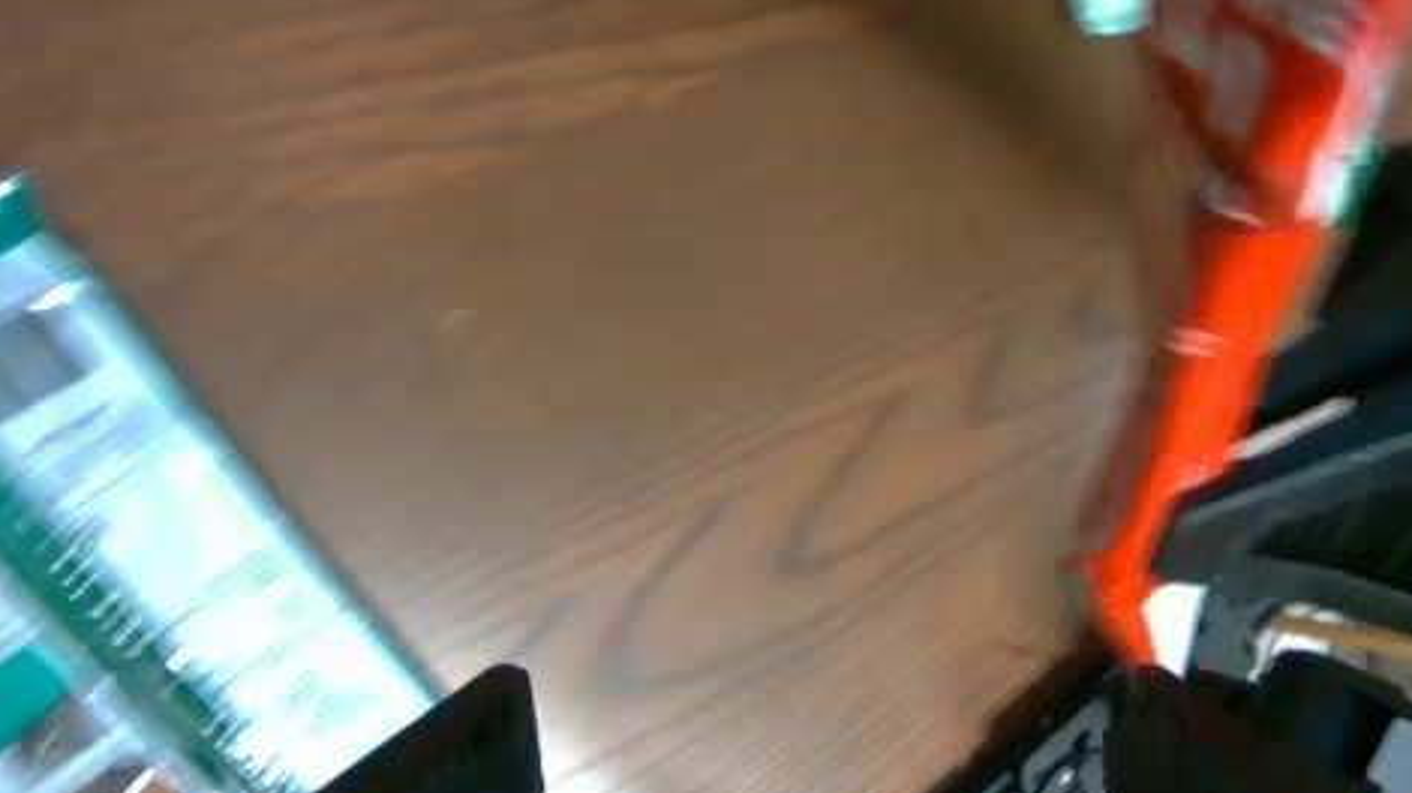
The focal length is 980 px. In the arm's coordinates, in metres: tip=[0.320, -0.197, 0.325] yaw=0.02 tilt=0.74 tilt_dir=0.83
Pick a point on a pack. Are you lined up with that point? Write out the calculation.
Pack: pixel (61, 551)
Spot straight below the gripper: (361, 492)
Error right in the image ≈ -0.092 m
Error up in the image ≈ -0.016 m
Image right, in the arm's axes = (cos(yaw), sin(yaw)) = (cos(0.02), sin(0.02)) = (1.000, 0.020)
Image up, in the arm's axes = (-sin(yaw), cos(yaw)) = (-0.020, 1.000)
Move = error right × image right + error up × image up = -0.092 × (1.000, 0.020) + (-0.016) × (-0.020, 1.000) = (-0.092, -0.018) m
New position = tip + move = (0.320, -0.197) + (-0.092, -0.018) = (0.228, -0.215) m
Length of the move = √((-0.092)² + (-0.018)²) = 0.094 m
Lined up (within 0.02 m)? 0.094 ≥ 0.02, so no
